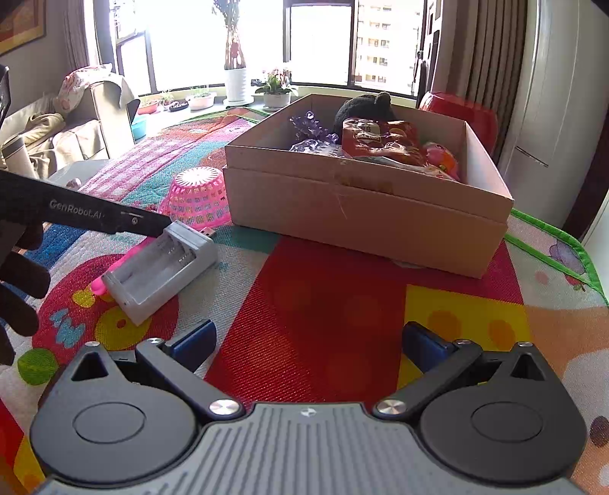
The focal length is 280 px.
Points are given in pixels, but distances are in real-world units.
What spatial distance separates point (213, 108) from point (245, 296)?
119.63 inches

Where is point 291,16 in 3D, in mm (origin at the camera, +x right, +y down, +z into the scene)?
(-179, -2428, 2098)

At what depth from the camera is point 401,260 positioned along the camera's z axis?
197 millimetres

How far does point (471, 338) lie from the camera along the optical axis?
15.1 cm

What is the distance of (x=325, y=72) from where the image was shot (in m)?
2.484

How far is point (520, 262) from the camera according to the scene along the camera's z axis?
0.198 metres

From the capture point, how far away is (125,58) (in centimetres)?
262.4

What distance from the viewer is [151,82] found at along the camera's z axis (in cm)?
286.4

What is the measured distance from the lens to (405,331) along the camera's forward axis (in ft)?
0.439

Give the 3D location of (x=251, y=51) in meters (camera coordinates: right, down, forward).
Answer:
(-0.616, -2.197, 2.418)

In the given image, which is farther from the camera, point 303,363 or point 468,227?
point 468,227

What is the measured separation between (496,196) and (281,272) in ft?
0.484

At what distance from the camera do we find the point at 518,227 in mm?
233

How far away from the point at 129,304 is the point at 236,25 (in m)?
2.937

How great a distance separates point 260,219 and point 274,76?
2.668m

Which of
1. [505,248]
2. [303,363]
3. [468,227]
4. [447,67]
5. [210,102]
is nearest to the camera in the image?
[303,363]

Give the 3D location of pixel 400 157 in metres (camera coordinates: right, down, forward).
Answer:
(0.072, -0.079, 0.207)

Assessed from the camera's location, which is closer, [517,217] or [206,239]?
[206,239]

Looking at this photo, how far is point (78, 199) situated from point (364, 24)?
2969 mm

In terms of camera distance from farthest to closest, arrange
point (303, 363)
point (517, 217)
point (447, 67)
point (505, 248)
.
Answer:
point (447, 67), point (517, 217), point (505, 248), point (303, 363)

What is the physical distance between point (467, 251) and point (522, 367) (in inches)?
4.65

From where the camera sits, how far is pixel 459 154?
0.963ft
